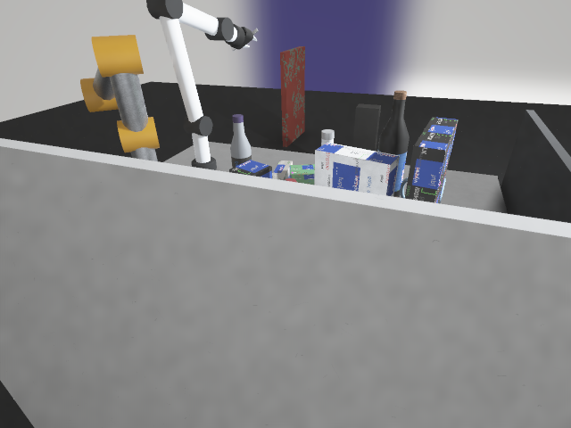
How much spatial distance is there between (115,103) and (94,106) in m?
0.054

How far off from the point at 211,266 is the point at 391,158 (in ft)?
1.453

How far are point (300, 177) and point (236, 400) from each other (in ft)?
2.160

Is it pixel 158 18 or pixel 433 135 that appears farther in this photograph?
pixel 158 18

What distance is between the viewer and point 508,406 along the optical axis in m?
0.306

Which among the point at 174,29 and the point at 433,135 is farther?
the point at 174,29

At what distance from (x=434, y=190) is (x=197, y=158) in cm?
81.6

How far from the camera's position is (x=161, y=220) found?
0.358m

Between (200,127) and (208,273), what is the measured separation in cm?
84.2

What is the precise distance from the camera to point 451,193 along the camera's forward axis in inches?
40.79

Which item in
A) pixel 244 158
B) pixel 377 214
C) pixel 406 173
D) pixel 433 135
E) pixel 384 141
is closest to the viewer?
pixel 377 214

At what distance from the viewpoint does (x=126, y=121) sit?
91.0 cm

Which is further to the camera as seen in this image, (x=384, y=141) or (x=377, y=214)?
(x=384, y=141)

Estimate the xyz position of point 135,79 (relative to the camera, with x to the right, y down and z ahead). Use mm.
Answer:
(-367, -328, 852)

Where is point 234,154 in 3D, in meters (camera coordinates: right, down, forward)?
(-0.148, -0.172, 1.009)

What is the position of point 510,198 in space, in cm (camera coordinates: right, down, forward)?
(65.7, -4.6, 101.7)

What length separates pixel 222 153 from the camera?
1.367 metres

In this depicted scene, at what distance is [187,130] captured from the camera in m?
1.149

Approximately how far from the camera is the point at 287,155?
1334mm

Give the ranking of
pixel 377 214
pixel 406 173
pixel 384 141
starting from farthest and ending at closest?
pixel 406 173 > pixel 384 141 > pixel 377 214

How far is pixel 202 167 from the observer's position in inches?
46.74

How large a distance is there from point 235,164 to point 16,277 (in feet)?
1.966

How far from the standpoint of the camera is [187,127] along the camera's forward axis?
1140 millimetres
